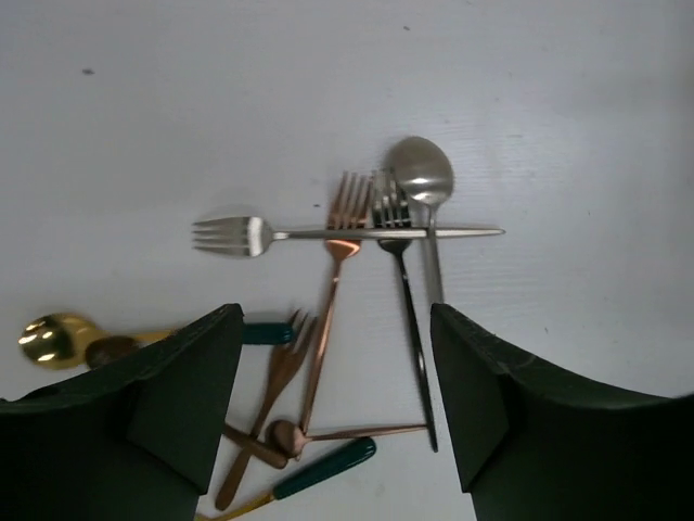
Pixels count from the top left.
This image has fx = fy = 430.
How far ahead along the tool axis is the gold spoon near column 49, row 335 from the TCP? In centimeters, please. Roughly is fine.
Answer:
6cm
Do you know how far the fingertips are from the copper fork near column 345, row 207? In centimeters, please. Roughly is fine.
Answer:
16cm
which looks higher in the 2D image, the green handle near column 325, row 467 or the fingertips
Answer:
the fingertips
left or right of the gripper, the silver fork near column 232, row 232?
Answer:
left
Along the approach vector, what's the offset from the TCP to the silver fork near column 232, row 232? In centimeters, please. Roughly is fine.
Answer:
12cm
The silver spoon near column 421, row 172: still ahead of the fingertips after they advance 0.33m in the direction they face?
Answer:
no
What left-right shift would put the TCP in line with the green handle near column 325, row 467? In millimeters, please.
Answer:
12mm to the left
